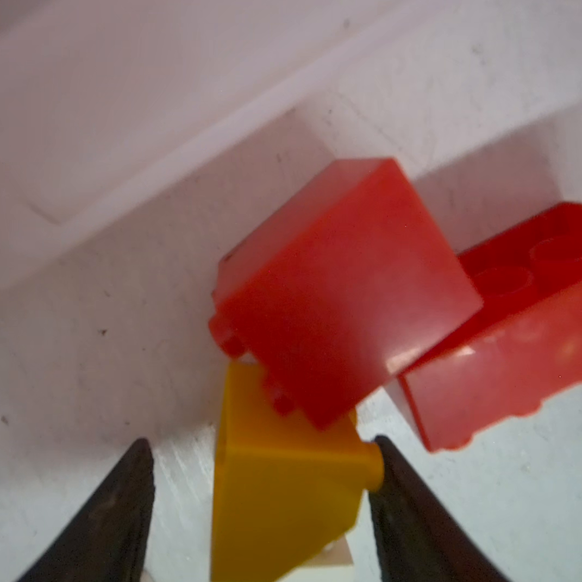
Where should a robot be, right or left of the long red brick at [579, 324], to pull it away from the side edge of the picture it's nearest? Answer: left
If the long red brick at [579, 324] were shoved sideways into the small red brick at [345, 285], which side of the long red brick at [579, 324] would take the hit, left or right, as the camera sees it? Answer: left
